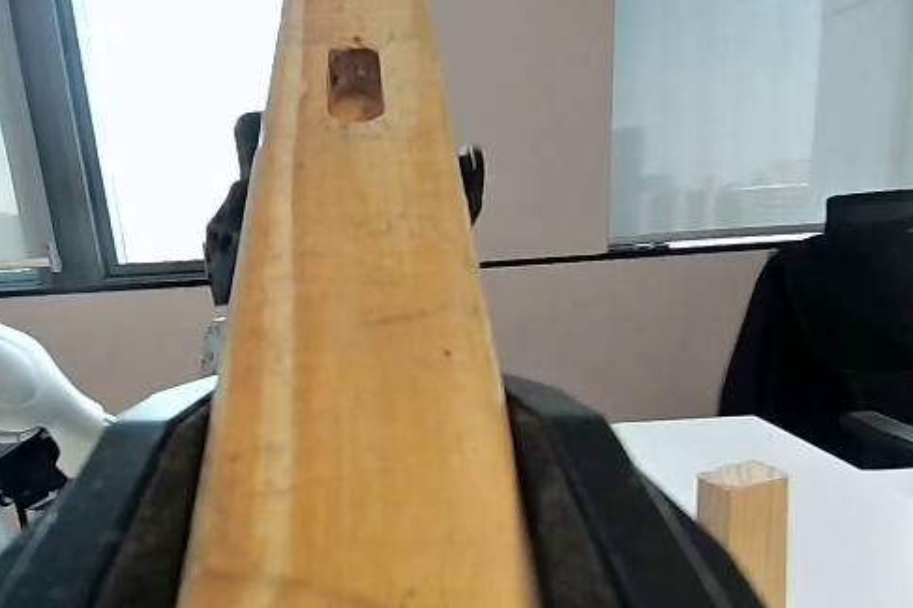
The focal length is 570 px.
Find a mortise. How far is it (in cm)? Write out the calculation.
Position in the image: (357, 87)
Edge pixels: (329, 85), (381, 85)
Apparent size = 381 − 329 = 52 px
Actual size ≈ 1.1 cm
Depth = focal length × actual size / apparent size = 570 × 1.1 / 52 = 12.1 cm
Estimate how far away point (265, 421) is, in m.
0.077
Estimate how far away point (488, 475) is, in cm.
7.4
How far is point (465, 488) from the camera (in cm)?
7.2
